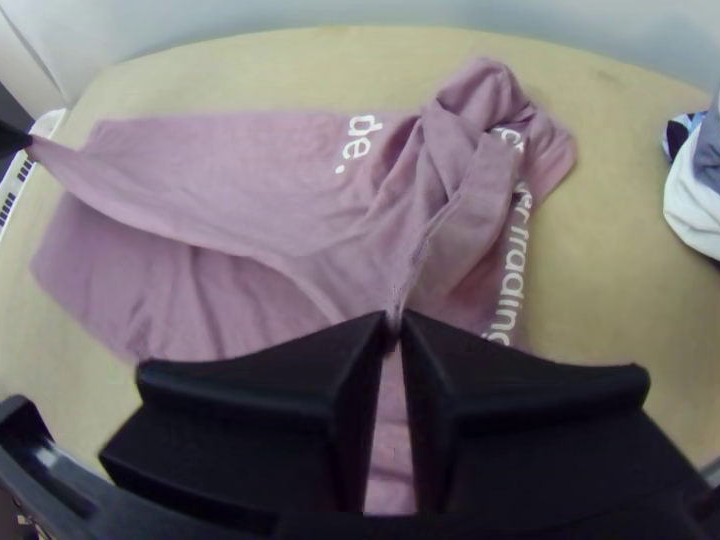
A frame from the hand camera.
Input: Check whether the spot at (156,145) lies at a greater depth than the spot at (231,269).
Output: yes
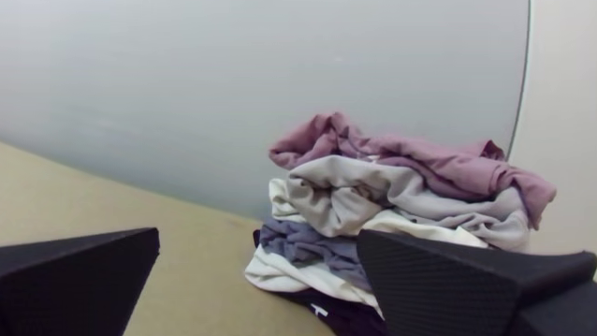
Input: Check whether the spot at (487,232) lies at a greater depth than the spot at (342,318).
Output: no
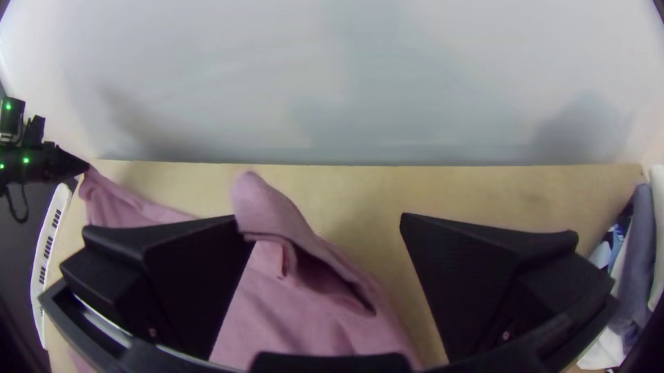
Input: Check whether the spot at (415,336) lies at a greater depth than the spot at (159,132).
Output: no
